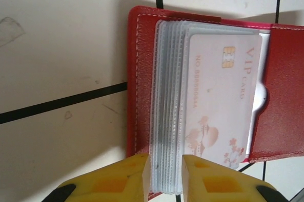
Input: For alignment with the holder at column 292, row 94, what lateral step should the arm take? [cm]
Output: right: 9.6
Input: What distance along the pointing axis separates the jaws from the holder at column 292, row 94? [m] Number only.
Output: 0.066
